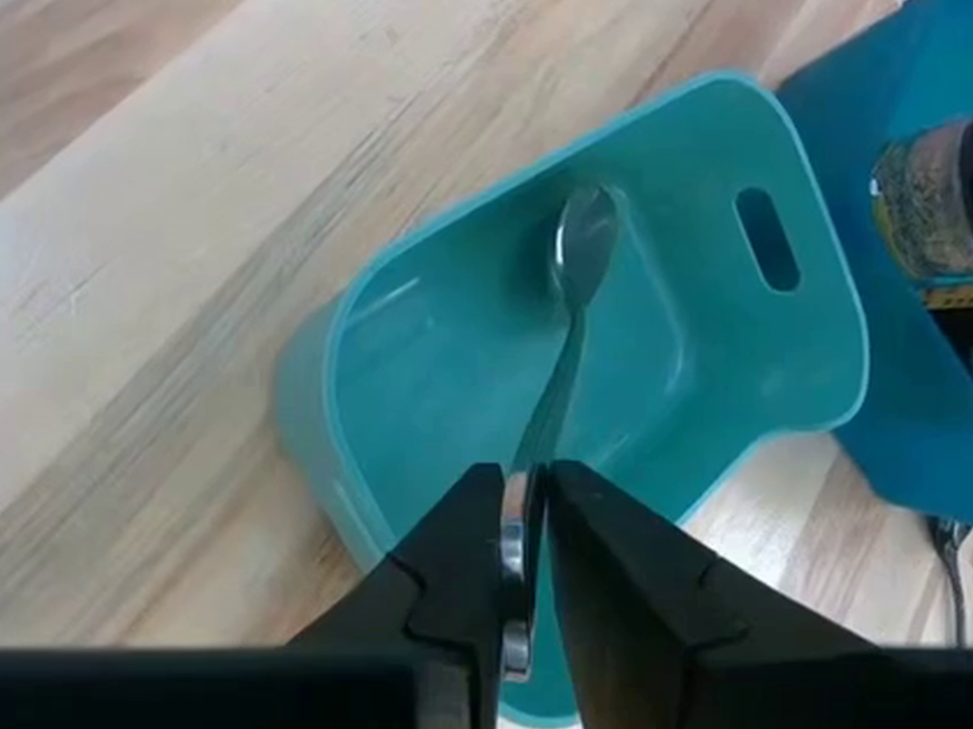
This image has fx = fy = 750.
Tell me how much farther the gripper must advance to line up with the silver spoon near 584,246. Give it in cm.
12.3 centimetres

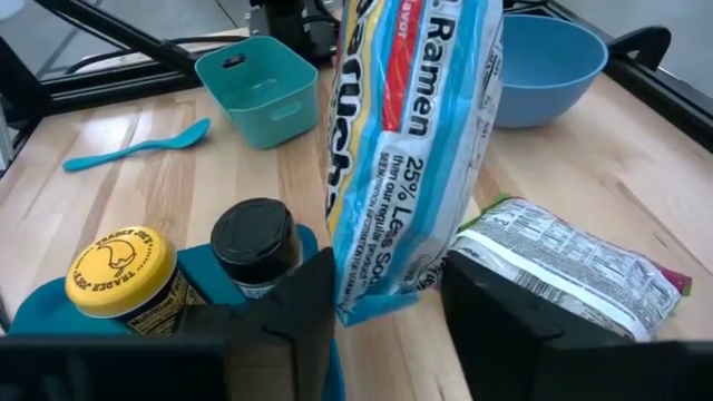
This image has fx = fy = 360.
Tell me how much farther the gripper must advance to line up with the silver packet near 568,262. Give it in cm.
10.3 centimetres

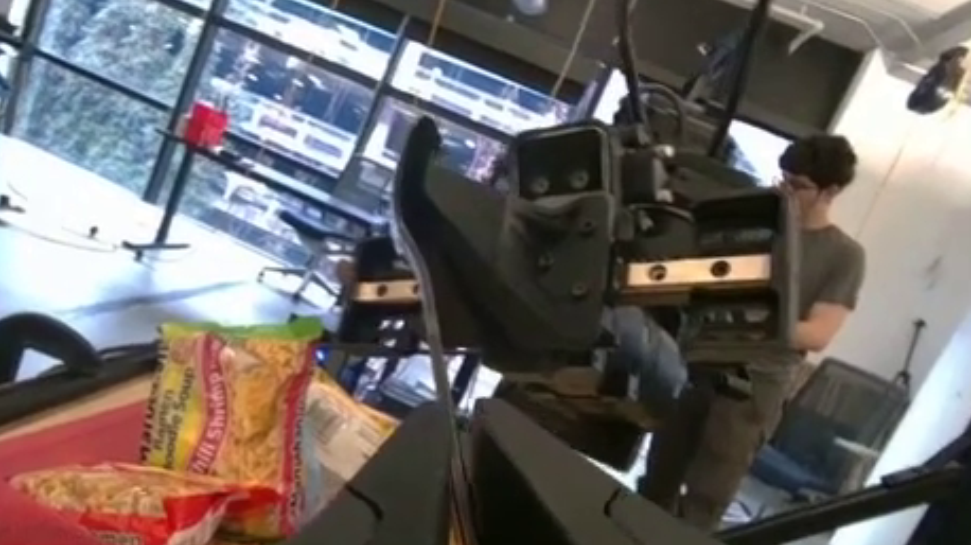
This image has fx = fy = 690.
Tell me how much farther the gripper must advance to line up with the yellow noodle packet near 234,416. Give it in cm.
27.7 centimetres

